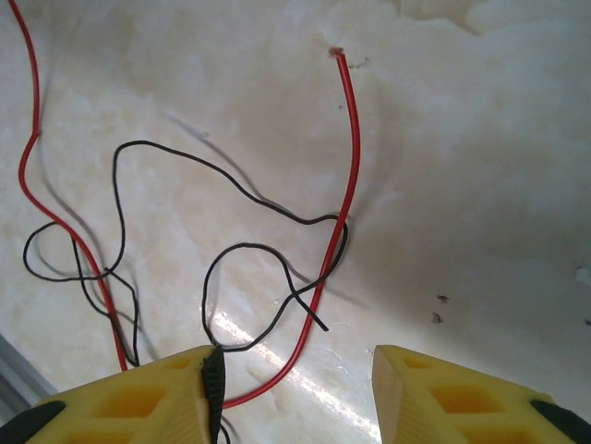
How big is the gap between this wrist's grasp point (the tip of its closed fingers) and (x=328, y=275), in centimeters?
7.2

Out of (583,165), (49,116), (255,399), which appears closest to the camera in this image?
(583,165)

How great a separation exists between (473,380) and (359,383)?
9.6 cm

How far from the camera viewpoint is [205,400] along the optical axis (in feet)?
0.262

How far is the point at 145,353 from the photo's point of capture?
0.640 ft

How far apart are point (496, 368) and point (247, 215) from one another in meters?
0.126

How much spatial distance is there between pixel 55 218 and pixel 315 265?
0.160 meters

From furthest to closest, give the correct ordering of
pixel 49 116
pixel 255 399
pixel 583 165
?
1. pixel 49 116
2. pixel 255 399
3. pixel 583 165

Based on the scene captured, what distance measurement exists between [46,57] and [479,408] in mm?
293

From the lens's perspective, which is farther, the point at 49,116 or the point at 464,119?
the point at 49,116

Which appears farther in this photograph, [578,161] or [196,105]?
[196,105]

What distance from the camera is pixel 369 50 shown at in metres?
0.165

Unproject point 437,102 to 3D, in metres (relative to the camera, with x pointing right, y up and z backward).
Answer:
(0.060, 0.053, -0.154)

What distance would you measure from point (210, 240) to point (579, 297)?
160 mm

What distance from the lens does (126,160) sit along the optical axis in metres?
0.206

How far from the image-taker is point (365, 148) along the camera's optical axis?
163mm

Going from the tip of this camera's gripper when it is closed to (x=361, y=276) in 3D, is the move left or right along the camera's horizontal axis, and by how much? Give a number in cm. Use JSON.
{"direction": "right", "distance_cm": 2.8}

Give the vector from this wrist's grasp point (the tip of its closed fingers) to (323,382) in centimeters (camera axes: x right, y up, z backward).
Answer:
(1.2, -3.5, -7.0)

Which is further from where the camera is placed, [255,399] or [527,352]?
[255,399]

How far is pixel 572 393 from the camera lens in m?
0.133

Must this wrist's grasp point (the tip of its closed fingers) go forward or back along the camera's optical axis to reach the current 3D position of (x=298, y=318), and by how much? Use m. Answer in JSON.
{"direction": "forward", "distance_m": 0.076}

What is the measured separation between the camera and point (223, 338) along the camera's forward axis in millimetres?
181

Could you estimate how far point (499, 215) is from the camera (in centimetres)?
14.4

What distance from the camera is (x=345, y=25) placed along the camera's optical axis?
0.169m

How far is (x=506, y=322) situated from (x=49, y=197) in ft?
0.843

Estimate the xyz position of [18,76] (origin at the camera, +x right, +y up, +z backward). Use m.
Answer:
(-0.185, 0.100, -0.240)

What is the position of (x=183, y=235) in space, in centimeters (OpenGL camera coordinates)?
(-5.9, -0.5, -19.2)
